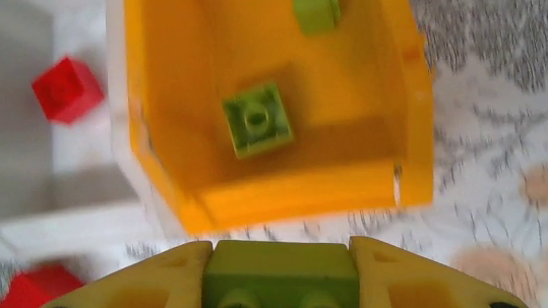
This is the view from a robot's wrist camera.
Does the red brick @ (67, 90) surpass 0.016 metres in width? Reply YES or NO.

YES.

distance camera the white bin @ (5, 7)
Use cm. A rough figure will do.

25 centimetres.

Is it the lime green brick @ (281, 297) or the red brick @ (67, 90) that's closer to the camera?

The lime green brick.

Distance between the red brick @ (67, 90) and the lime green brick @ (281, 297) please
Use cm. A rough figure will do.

23 centimetres.

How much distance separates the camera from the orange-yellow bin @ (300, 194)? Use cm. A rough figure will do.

19 centimetres.

